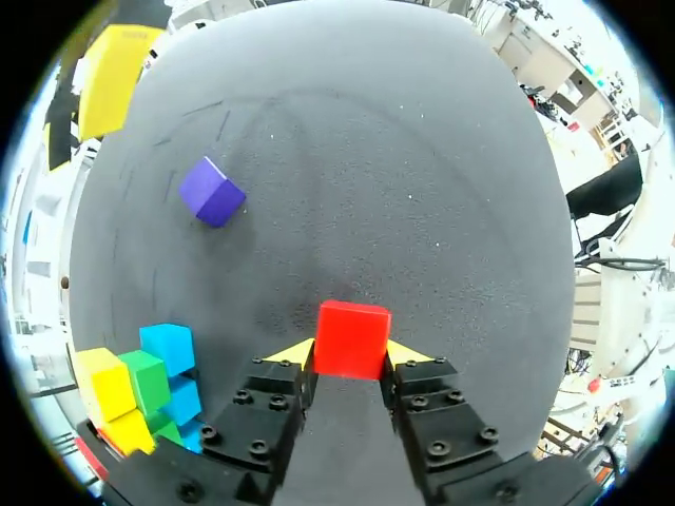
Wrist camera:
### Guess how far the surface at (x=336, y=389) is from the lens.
Roughly 123 millimeters from the viewpoint.

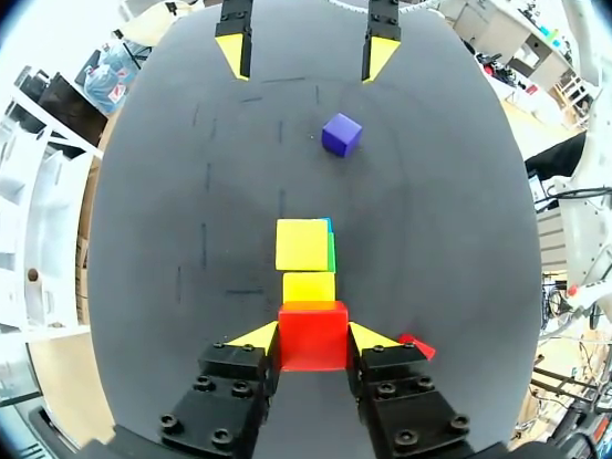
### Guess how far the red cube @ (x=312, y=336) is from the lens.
Roughly 100 millimeters from the viewpoint.

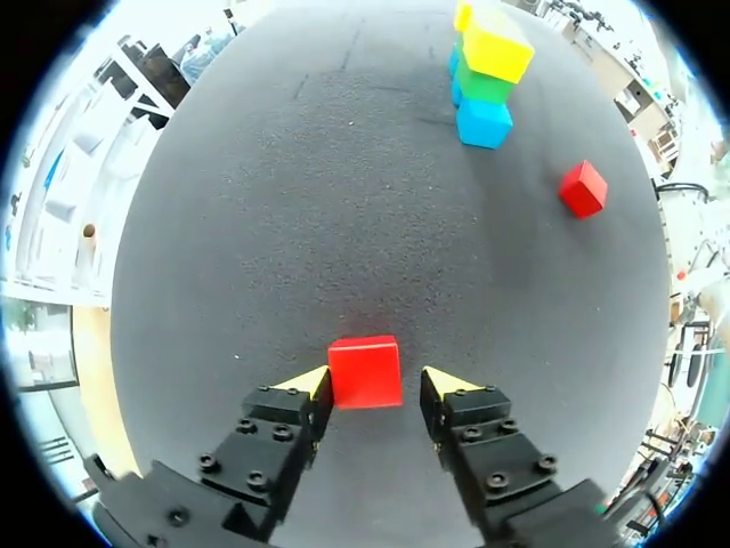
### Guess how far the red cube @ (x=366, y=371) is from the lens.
Roughly 100 millimeters from the viewpoint.

